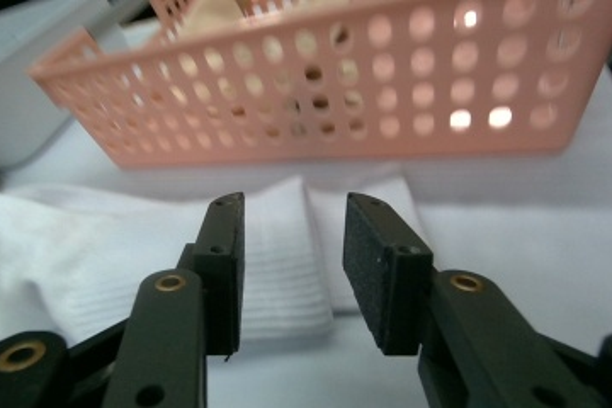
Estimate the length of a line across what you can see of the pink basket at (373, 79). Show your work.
True span ≈ 27.2 cm
Edge pixels: (38, 83), (594, 83)
Span in the image = 594 − 38 = 556 px
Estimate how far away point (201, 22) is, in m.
0.32
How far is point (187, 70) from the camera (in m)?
0.18
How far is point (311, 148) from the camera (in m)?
0.20
